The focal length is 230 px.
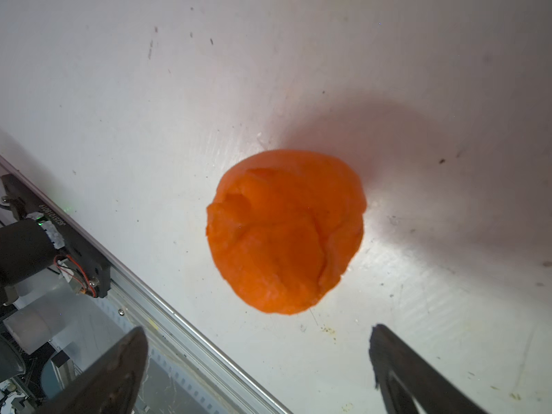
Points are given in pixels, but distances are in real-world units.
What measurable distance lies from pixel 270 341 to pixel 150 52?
21.4 cm

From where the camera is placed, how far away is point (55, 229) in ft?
0.897

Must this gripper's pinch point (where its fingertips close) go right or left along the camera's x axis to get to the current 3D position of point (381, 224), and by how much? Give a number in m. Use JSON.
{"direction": "right", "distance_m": 0.058}

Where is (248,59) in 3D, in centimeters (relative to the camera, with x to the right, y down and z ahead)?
(-1.4, -7.0, 11.6)

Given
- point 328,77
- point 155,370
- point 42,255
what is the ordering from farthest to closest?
point 155,370, point 42,255, point 328,77

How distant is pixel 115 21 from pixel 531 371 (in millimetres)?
289

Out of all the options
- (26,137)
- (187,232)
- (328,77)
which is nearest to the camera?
(328,77)

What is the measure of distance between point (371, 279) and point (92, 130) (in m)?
0.237

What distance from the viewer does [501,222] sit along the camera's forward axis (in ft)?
0.334

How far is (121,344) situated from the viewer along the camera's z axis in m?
0.080

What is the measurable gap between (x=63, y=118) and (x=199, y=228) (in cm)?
16.3

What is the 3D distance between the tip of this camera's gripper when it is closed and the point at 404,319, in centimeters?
8.8

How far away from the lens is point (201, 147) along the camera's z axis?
148 mm

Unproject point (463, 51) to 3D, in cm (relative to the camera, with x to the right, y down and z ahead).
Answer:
(6.7, -5.2, 8.7)

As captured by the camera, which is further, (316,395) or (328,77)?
(316,395)

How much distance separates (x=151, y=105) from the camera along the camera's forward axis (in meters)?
0.151

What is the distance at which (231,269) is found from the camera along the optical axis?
0.083m

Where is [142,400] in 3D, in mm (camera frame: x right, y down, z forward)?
(-247, 334, 412)

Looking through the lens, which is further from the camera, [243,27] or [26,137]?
[26,137]

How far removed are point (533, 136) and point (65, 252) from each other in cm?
41.6

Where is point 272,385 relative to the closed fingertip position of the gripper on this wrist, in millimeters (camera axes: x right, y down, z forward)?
(2, 106, 123)

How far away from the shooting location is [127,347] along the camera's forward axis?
0.079 m

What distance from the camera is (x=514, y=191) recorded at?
0.316 ft

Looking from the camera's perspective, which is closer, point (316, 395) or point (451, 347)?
point (451, 347)

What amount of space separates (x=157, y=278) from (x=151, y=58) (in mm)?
188

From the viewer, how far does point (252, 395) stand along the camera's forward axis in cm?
23.9

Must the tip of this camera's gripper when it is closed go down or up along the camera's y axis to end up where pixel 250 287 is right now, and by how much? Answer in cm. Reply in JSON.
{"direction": "up", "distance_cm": 2.4}
